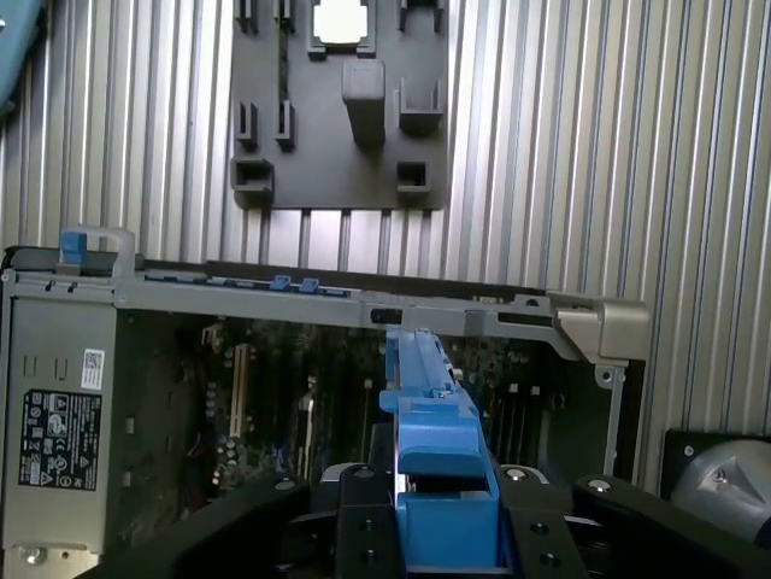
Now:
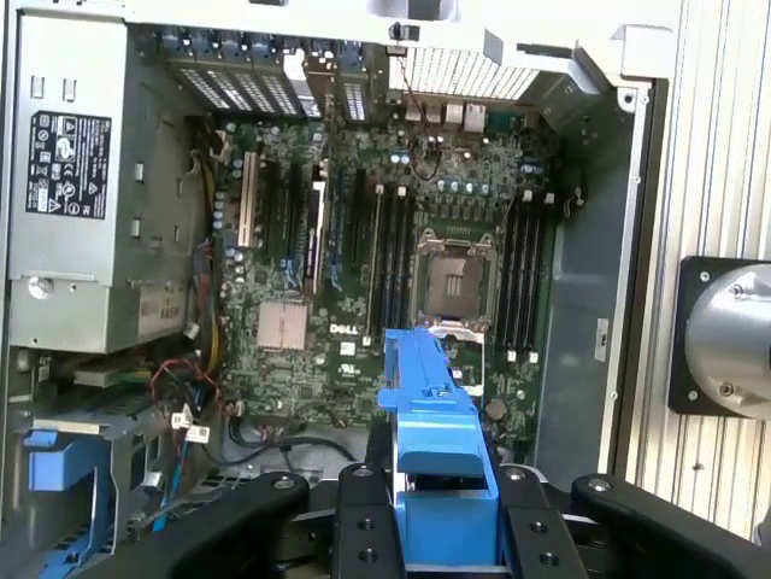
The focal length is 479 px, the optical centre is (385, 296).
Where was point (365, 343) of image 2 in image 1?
hidden
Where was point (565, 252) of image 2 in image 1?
[550, 442]
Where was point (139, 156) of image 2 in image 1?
[129, 410]
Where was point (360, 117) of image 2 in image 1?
hidden
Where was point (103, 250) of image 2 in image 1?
[94, 520]
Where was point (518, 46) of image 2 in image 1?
[499, 315]
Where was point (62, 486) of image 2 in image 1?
out of view
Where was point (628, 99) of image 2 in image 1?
[605, 376]
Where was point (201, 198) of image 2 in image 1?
[193, 391]
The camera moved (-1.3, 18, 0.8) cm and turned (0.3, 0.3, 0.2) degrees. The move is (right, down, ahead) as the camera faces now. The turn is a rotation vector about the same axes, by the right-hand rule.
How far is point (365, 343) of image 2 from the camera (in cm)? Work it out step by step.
Match in image 1: hidden, so can't triangulate
Estimated depth ≈ 43.7 cm
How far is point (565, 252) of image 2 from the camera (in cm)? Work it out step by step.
Match in image 1: (550, 442)
Lens distortion: small
Corrected for the turn = (550, 442) rotated by (-0.3, -0.3, -0.2) degrees = (548, 444)
Disparity in y = 444 − 252 = 192 px
Pixels from centre = 444 − 296 = 148 px
Depth = (focal length × move down − pixels from centre × move ahead) ÷ disparity = (479 × 18 − 148 × 0.8) ÷ 192 = (8622 − 118.4) ÷ 192 = 8503.6 ÷ 192 = 44.3 cm
